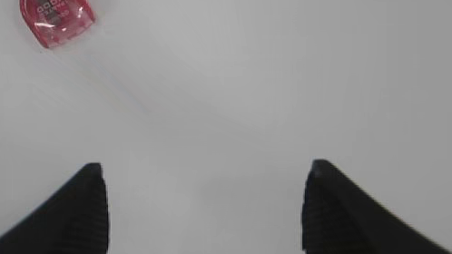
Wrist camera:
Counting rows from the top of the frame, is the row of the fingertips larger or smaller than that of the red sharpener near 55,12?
larger
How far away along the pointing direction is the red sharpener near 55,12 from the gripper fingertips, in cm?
roughly 16.7 cm
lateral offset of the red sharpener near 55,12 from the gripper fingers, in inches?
3.4 in left
